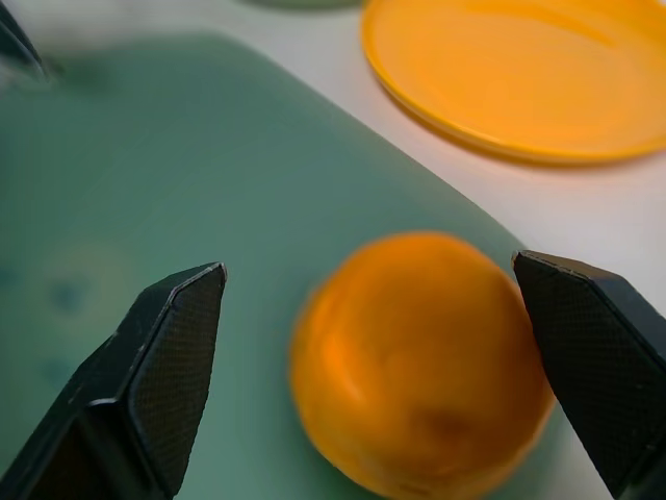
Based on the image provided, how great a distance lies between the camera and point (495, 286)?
3.74 inches

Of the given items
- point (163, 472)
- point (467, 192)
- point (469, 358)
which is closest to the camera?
point (163, 472)

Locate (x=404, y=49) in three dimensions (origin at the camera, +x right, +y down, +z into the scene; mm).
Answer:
(49, -126, 258)

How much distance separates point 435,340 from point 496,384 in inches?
0.59

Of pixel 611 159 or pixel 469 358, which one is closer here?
pixel 469 358

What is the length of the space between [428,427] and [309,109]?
189mm

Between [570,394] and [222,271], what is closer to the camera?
[570,394]

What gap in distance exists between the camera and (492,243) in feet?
0.586

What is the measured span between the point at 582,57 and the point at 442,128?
4.84 inches

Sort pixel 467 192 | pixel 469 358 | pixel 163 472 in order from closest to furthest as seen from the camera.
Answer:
pixel 163 472 < pixel 469 358 < pixel 467 192

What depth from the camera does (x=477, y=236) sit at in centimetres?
18.0

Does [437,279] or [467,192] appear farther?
[467,192]

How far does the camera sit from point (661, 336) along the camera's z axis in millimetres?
62

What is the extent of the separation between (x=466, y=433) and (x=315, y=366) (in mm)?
35

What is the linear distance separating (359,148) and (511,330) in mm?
143

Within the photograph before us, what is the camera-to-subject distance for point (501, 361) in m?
0.087

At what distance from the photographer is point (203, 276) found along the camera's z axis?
8.8 centimetres

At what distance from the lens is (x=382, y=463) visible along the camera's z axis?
85mm

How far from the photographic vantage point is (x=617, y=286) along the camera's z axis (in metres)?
0.072

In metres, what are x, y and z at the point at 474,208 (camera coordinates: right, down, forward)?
(0.068, -0.019, 0.190)

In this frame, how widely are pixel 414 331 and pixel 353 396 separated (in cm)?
1.9

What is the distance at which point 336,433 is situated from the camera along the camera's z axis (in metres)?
0.090

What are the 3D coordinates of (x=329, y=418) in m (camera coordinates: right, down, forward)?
(0.000, 0.038, 0.091)
